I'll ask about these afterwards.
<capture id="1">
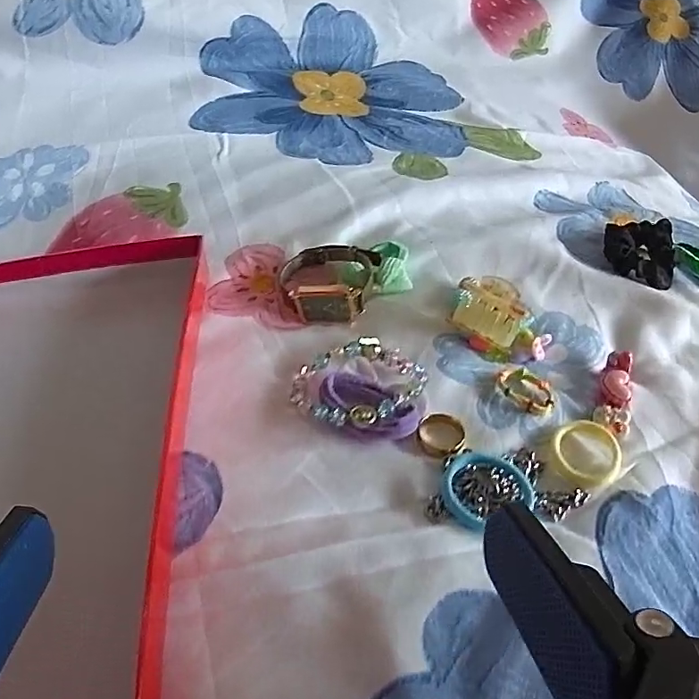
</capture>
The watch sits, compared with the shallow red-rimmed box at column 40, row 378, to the right in the photo.
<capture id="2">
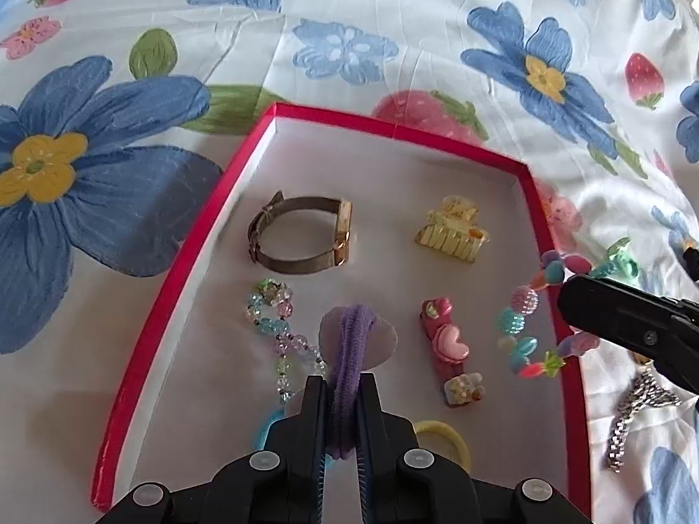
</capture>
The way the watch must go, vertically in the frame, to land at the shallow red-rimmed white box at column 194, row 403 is down.
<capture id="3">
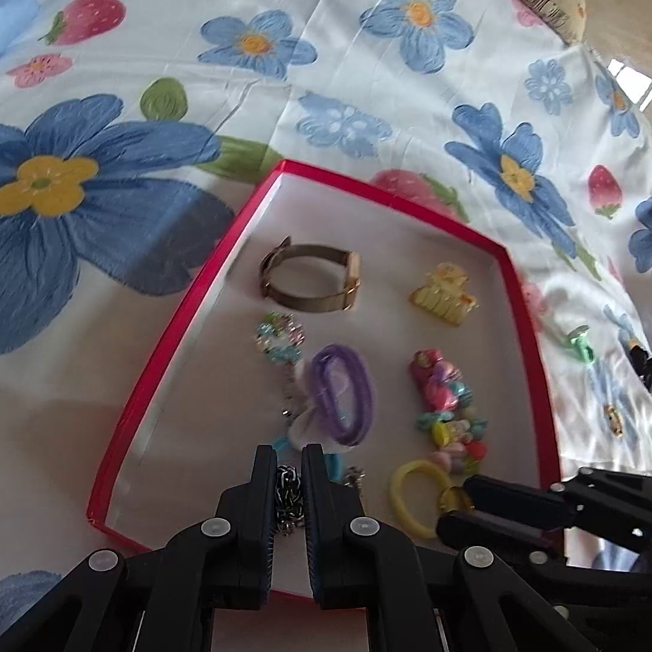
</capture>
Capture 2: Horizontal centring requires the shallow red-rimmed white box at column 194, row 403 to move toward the right.
